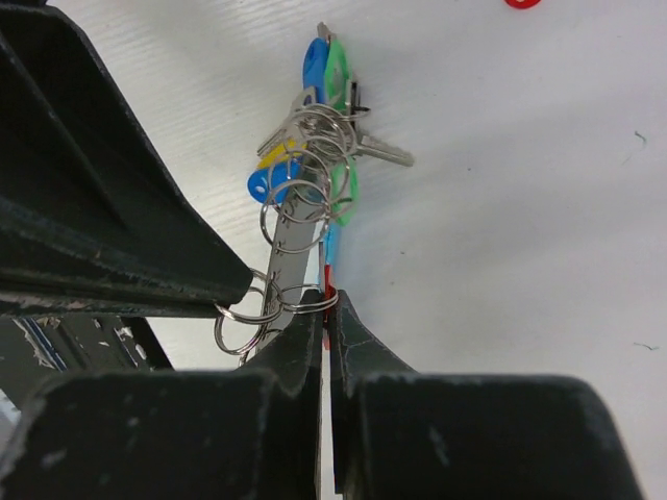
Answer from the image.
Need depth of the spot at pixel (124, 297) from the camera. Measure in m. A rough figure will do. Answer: 0.09 m
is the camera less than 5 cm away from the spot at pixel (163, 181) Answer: No
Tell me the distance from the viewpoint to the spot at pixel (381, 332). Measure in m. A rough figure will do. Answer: 0.26 m
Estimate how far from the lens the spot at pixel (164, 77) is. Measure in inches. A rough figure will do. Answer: 8 in
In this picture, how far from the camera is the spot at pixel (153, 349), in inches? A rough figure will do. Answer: 11 in
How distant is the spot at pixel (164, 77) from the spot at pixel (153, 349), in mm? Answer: 175 mm
